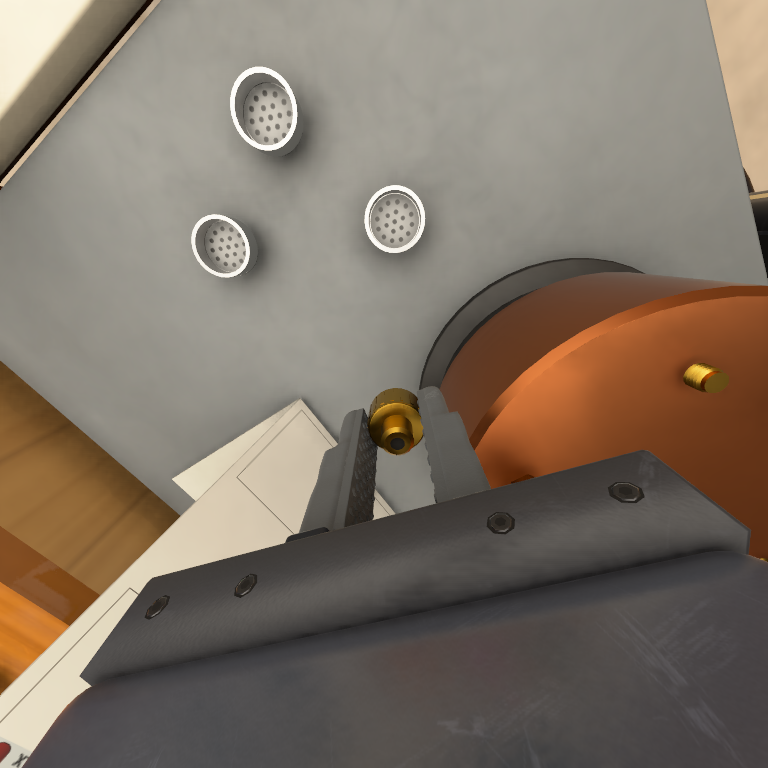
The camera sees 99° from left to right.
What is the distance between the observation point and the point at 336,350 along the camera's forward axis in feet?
1.02

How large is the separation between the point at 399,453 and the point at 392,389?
3.2 centimetres

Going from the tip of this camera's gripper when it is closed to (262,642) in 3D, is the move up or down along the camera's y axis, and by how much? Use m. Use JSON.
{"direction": "down", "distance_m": 0.027}

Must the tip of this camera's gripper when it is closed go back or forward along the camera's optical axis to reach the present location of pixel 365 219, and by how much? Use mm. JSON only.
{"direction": "forward", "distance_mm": 84}

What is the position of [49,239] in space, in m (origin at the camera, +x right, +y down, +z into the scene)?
(-0.289, -0.125, 0.278)

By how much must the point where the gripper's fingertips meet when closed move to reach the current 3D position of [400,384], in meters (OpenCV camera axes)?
(0.011, -0.015, 0.166)

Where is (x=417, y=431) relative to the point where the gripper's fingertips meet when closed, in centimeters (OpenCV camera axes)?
(0.9, 0.6, -1.0)

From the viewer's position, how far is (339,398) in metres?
0.33

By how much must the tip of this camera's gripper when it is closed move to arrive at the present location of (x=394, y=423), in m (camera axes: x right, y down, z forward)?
(-0.002, 0.001, -0.020)

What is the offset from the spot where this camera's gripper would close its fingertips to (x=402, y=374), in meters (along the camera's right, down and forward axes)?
(0.012, -0.025, 0.162)

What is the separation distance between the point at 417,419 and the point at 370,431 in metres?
0.02

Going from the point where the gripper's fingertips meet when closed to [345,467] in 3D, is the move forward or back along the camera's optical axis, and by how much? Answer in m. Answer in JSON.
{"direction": "back", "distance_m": 0.043}

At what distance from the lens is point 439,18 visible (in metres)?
0.22

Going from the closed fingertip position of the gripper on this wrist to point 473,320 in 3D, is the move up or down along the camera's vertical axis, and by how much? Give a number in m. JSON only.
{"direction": "up", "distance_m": 0.071}

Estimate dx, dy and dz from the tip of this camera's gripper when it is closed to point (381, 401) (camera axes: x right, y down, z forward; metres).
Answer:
(-0.007, -0.008, -0.011)

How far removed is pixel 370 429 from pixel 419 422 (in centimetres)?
2.2

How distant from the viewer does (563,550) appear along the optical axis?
1.90 inches

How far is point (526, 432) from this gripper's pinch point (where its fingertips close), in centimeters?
7.0

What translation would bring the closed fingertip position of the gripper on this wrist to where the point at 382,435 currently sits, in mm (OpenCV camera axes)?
(-7, 6, -22)

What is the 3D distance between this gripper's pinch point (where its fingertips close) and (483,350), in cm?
9.2
